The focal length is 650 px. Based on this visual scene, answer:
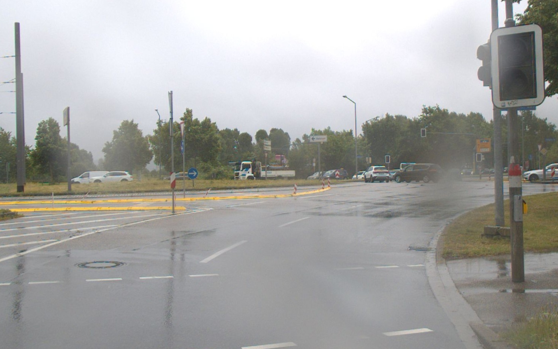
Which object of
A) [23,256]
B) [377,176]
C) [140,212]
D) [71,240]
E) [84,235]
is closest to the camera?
[23,256]

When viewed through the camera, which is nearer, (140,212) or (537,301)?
(537,301)

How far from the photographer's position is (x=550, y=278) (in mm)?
8482

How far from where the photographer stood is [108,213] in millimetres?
20293

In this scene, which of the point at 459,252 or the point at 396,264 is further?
the point at 459,252

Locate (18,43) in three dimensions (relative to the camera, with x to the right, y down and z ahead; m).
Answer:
(-13.80, -6.62, 34.39)

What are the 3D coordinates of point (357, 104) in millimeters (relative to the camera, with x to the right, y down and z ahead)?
(5507, -4682, 45277)

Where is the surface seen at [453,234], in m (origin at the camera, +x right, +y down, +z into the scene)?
(3.59, 1.18, 13.28)

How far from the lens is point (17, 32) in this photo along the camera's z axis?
113 ft

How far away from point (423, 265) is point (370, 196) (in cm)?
1854

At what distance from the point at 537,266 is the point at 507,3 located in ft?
12.1

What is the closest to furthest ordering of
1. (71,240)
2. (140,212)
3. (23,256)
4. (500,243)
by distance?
(23,256) < (500,243) < (71,240) < (140,212)

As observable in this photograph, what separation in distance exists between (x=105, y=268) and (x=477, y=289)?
17.5ft

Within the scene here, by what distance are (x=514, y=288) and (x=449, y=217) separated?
10330 mm

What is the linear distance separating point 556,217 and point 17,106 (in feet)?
90.0

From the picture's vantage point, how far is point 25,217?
61.4ft

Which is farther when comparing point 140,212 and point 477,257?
point 140,212

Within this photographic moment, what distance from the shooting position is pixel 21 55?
113 ft

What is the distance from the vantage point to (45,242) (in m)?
12.9

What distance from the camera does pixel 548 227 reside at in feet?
47.7

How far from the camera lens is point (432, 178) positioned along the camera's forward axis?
186 ft

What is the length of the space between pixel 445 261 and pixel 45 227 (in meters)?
10.1

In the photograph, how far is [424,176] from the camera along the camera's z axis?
57.0 meters
